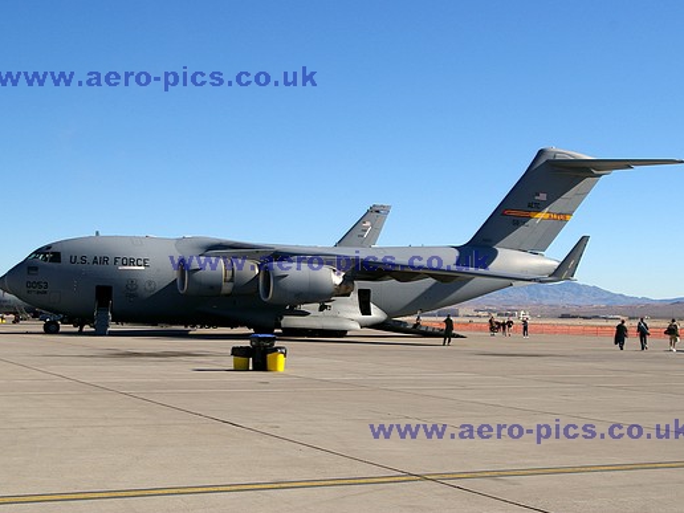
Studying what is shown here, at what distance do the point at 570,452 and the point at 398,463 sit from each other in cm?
210

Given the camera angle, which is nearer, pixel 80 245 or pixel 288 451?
pixel 288 451

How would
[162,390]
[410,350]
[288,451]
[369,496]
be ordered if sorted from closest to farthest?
[369,496] < [288,451] < [162,390] < [410,350]

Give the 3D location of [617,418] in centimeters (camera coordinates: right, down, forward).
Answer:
(391, 230, 1376)

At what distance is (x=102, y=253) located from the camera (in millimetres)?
38958

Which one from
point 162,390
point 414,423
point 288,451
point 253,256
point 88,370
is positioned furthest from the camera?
point 253,256

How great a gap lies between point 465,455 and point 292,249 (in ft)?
103

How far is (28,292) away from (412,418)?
29150mm

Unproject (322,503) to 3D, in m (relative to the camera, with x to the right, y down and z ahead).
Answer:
(-0.15, 1.93, 7.54)

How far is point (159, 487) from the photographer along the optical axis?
8006 mm

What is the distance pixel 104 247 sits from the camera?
39.1 meters

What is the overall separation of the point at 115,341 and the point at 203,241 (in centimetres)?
783

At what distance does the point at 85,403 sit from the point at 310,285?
2466 cm

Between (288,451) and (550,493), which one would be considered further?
(288,451)

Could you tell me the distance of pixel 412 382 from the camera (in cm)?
1938

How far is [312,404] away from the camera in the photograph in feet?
47.8

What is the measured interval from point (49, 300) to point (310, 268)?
1068cm

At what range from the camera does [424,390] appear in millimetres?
17557

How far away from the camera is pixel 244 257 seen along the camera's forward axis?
40.9 m

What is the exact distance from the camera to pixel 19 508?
715 centimetres

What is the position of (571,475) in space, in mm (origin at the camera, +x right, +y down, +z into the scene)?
(2139, 2035, 9008)

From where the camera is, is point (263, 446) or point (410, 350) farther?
point (410, 350)

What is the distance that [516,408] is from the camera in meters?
14.6
